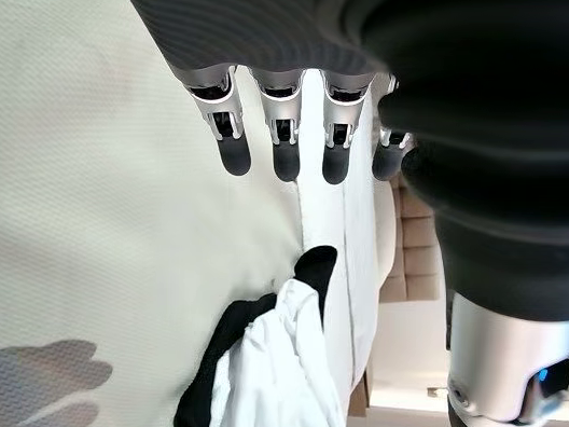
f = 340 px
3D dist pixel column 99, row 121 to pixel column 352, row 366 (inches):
39.2
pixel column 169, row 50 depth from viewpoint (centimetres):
9.1
